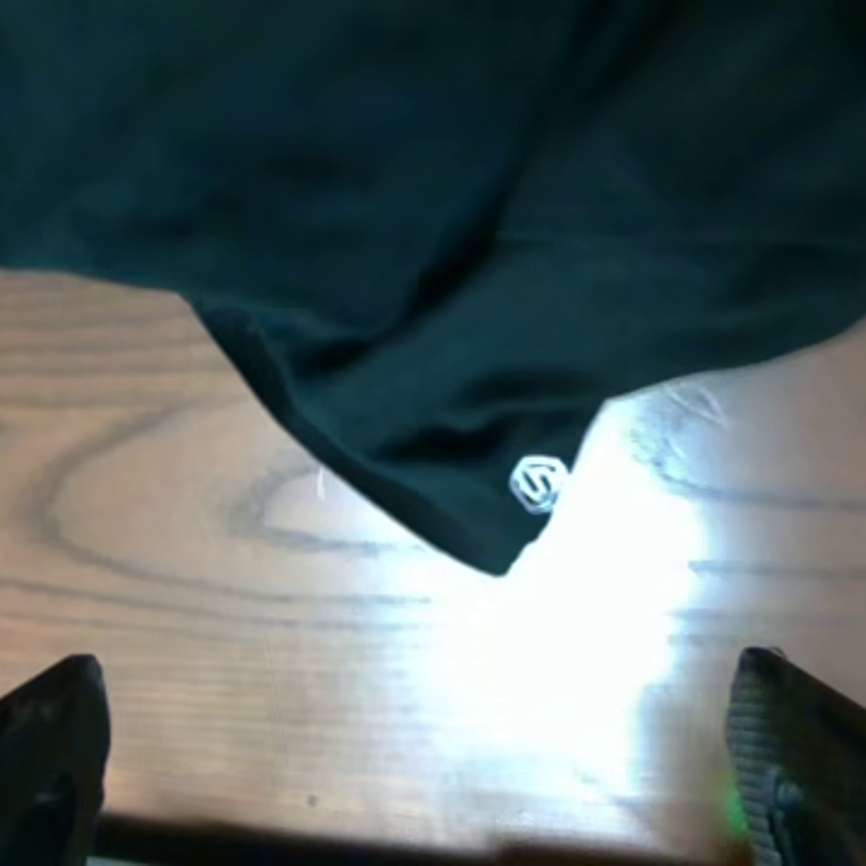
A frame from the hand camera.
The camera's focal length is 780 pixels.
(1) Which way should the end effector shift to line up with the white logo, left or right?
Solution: Right
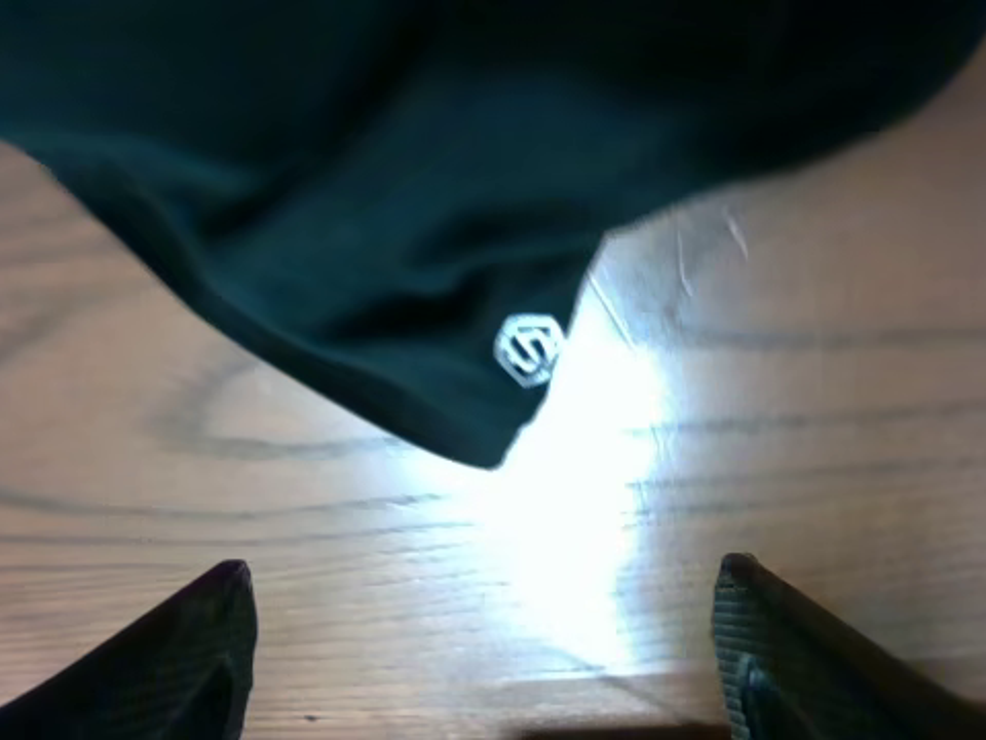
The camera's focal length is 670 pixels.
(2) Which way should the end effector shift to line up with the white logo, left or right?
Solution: Right
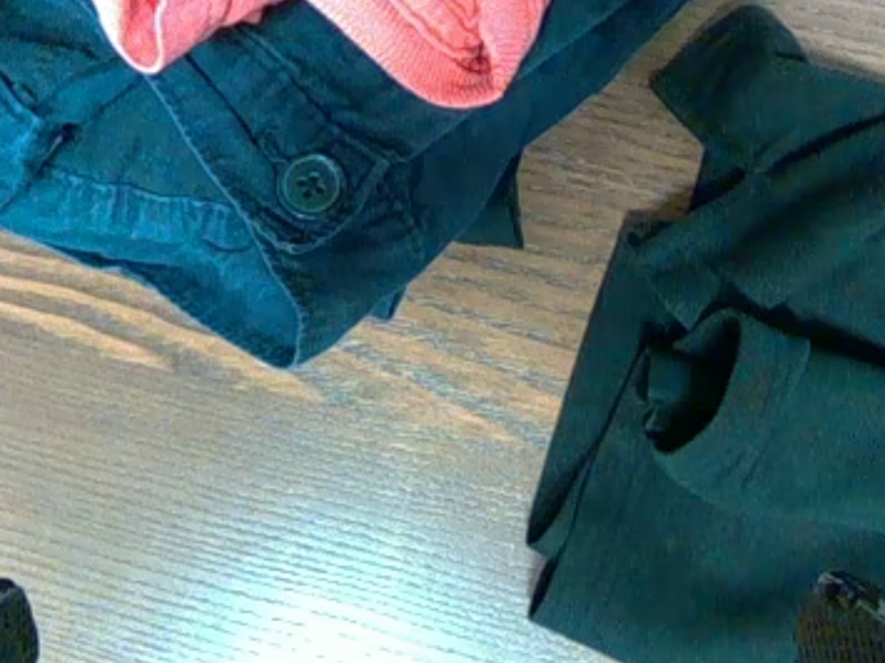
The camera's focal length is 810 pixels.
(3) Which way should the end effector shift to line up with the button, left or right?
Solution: Left
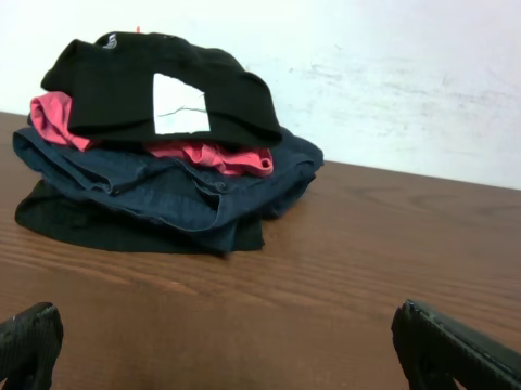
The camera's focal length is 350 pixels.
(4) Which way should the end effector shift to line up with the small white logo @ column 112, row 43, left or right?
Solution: Left
